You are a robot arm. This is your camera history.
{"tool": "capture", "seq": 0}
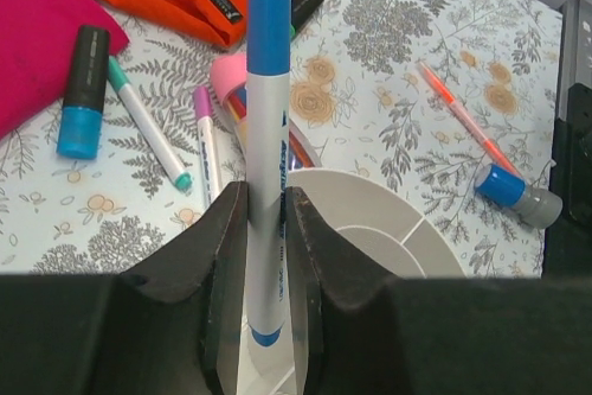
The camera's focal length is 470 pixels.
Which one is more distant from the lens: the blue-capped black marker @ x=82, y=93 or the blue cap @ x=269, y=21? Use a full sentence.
As for the blue-capped black marker @ x=82, y=93 and the blue cap @ x=269, y=21, the farther away is the blue-capped black marker.

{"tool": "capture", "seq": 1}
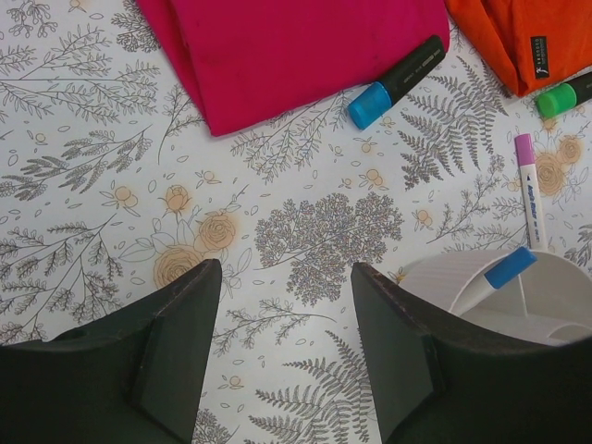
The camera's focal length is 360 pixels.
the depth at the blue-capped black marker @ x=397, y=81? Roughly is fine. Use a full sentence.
The blue-capped black marker @ x=397, y=81 is at a depth of 30 cm.

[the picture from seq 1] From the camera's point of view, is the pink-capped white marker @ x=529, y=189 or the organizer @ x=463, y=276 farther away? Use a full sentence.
Looking at the organizer @ x=463, y=276 and the pink-capped white marker @ x=529, y=189, the one further back is the pink-capped white marker.

